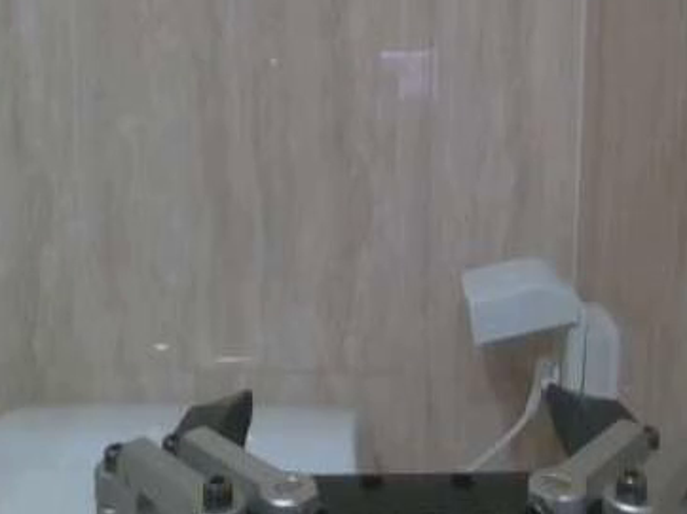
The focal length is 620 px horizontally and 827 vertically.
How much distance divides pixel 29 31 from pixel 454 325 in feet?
1.938

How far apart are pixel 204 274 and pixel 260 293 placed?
2.92 inches

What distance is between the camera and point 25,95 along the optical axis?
77.9 cm

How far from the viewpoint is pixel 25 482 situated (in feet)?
1.952

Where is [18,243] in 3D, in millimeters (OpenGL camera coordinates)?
(-409, 14, -807)

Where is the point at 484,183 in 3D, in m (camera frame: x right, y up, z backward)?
(0.179, 0.070, -0.757)

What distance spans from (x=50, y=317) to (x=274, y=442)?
0.361 m

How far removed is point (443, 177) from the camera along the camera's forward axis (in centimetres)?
76.0

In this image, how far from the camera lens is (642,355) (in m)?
0.562

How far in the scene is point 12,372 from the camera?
831mm

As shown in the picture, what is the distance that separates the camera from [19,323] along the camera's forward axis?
0.822 m

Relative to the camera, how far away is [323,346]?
800 millimetres

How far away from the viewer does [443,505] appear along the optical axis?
0.141 m

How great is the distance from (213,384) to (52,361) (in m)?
0.211

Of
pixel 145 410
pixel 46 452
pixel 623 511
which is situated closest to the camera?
pixel 623 511

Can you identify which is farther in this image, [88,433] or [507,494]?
[88,433]

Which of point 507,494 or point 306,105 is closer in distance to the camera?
point 507,494

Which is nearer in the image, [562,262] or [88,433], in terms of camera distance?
[88,433]

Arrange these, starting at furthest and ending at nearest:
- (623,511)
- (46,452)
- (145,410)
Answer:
(145,410), (46,452), (623,511)

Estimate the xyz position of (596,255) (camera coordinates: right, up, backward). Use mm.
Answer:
(290, 2, -684)

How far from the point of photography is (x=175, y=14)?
2.470ft

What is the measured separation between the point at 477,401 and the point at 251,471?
2.238ft

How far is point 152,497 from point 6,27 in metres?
0.761
